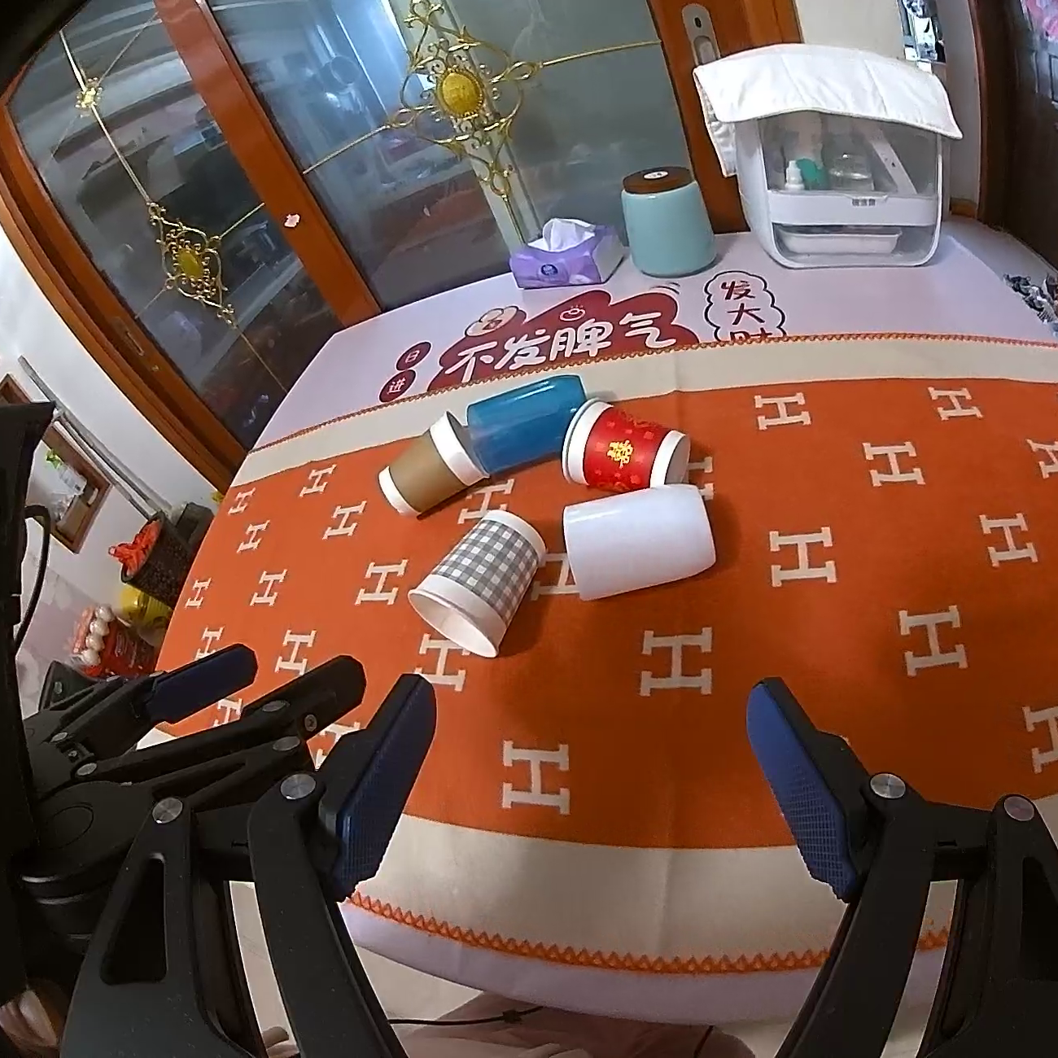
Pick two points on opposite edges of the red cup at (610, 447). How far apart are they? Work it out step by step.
True size ≈ 9.5 cm
Opposite edges: (566, 435), (687, 470)
Size in the image = sqrt((687 - 566)^2 + (470 - 435)^2) = 126 px
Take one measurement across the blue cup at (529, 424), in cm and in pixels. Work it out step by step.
True size ≈ 7.0 cm
Opposite edges: (519, 387), (539, 461)
Size in the image = sqrt((539 - 519)^2 + (461 - 387)^2) = 77 px
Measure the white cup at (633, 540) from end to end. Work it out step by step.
True size ≈ 9.4 cm
Opposite edges: (568, 555), (709, 523)
Size in the image = sqrt((709 - 568)^2 + (555 - 523)^2) = 145 px
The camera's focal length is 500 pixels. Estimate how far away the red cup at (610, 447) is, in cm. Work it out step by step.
Distance from the camera = focal length * true size / size in the image = 500 * 9.5 / 126 = 37.7 cm
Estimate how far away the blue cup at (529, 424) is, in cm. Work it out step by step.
Distance from the camera = focal length * true size / size in the image = 500 * 7.0 / 77 = 45.5 cm
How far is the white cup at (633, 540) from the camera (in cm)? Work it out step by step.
Distance from the camera = focal length * true size / size in the image = 500 * 9.4 / 145 = 32.4 cm
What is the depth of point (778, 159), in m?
0.420
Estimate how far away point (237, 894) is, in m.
0.286
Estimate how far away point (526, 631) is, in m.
0.369
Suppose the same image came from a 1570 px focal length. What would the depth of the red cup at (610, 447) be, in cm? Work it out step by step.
Distance from the camera = focal length * true size / size in the image = 1570 * 9.5 / 126 = 118.4 cm
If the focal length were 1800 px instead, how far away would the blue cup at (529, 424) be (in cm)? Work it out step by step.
Distance from the camera = focal length * true size / size in the image = 1800 * 7.0 / 77 = 163.6 cm
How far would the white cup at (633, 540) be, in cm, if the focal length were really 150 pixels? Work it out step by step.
Distance from the camera = focal length * true size / size in the image = 150 * 9.4 / 145 = 9.7 cm
